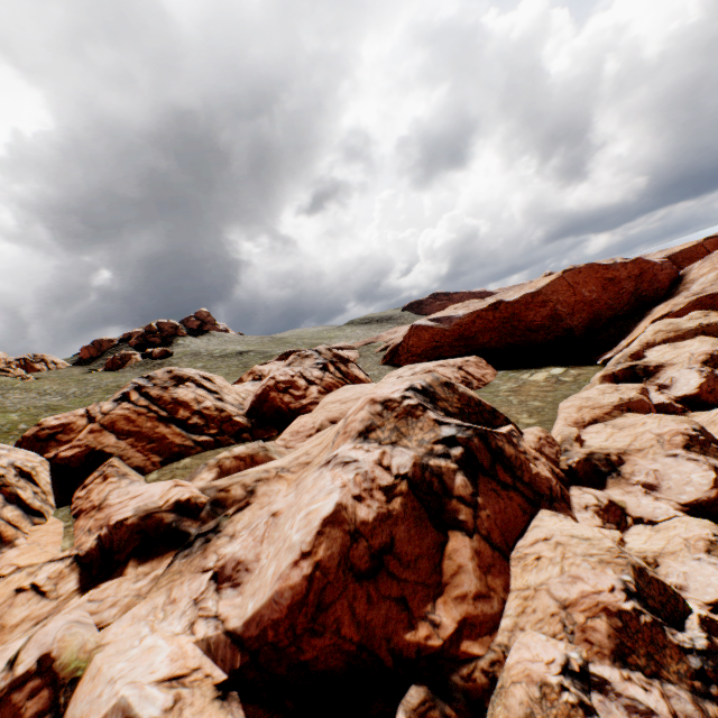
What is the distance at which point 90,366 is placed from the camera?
73.4 meters

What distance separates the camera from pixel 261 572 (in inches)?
465

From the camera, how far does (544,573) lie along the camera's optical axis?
10086 mm

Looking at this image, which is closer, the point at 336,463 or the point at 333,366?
the point at 336,463

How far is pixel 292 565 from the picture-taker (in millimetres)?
9461

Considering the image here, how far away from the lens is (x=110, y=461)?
84.1ft

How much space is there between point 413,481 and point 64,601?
15.1 meters

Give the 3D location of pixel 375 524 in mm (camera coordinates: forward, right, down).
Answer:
(10750, 487, 4955)

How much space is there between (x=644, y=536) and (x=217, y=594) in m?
15.6

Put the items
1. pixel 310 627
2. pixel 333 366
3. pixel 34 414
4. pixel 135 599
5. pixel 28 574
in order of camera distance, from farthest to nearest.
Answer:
pixel 34 414 → pixel 333 366 → pixel 28 574 → pixel 135 599 → pixel 310 627

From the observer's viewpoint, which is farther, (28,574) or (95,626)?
(28,574)

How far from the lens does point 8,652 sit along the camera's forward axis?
39.3 ft

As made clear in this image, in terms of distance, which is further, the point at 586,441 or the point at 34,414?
the point at 34,414

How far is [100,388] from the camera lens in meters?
55.6

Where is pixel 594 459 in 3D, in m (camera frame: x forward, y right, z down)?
(17.31, 11.33, 4.84)

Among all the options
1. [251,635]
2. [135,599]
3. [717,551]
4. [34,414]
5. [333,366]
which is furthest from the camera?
[34,414]

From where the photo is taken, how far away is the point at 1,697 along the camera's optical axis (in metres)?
10.5

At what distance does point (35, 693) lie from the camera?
1053 cm

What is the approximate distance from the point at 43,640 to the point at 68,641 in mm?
949

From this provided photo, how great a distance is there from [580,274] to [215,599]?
49863 mm

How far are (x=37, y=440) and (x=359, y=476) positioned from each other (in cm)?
2918

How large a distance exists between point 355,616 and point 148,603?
30.6 feet

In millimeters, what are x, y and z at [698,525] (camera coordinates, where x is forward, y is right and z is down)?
(12453, 11772, 5779)
